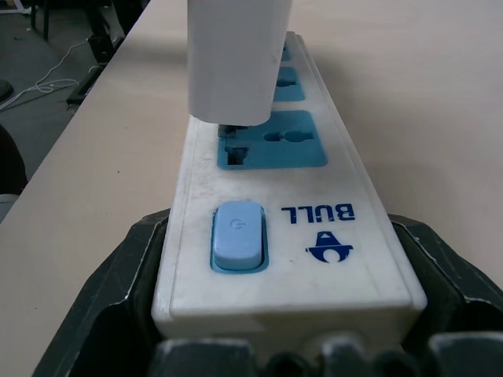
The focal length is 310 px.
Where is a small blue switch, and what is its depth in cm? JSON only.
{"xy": [236, 245], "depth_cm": 6.6}
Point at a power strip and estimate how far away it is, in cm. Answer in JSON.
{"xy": [338, 274], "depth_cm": 6.4}
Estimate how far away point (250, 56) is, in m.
0.070
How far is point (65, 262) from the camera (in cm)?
11.0
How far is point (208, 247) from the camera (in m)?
0.069
